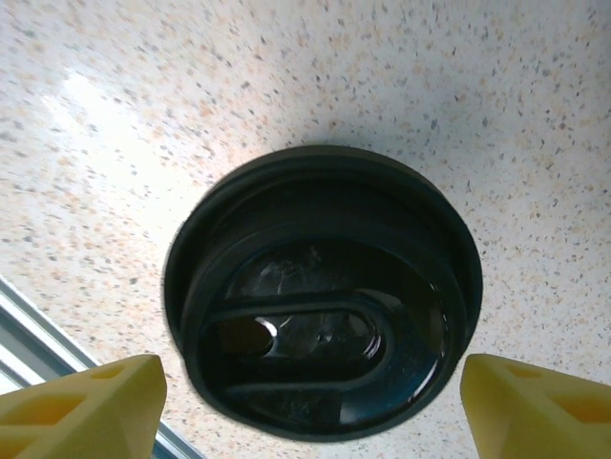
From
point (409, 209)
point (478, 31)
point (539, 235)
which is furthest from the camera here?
point (539, 235)

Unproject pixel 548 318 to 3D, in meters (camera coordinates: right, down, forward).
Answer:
(0.154, 0.054, 0.235)

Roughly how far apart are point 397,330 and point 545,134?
162 mm

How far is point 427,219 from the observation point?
91 millimetres

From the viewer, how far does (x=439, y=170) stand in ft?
0.656

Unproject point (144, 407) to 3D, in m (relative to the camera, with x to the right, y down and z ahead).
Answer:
(-0.036, 0.039, 0.083)

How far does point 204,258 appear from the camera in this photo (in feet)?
0.295

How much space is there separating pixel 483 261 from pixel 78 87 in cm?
23.8

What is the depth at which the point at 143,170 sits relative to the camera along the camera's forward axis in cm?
19.9

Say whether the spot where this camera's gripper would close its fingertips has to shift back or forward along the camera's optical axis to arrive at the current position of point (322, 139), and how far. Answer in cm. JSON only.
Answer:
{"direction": "forward", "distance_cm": 10.0}

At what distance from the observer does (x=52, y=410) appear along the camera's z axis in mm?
71

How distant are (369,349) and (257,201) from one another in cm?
4.7

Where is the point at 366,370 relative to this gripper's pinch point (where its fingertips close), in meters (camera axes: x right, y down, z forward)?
(0.014, 0.001, 0.003)

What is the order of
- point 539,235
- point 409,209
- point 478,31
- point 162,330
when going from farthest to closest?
point 162,330
point 539,235
point 478,31
point 409,209

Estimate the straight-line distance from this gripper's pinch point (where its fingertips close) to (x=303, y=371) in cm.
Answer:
0.6

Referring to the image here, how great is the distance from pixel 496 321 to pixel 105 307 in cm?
24.6

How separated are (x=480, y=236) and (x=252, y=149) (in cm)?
13.7

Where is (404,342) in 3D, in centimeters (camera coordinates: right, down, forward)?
(2.4, 2.7, 9.3)

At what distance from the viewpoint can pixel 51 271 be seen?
0.221 m

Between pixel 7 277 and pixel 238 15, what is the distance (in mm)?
202

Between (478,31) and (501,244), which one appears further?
(501,244)

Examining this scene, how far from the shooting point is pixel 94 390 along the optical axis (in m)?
0.071

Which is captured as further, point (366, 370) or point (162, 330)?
point (162, 330)

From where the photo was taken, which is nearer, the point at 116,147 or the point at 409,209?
the point at 409,209

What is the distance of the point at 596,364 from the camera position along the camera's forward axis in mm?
249

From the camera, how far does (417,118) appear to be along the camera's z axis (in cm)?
19.0

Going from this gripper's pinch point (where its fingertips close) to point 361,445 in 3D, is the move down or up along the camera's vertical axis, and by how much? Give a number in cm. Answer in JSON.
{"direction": "down", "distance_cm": 12.3}
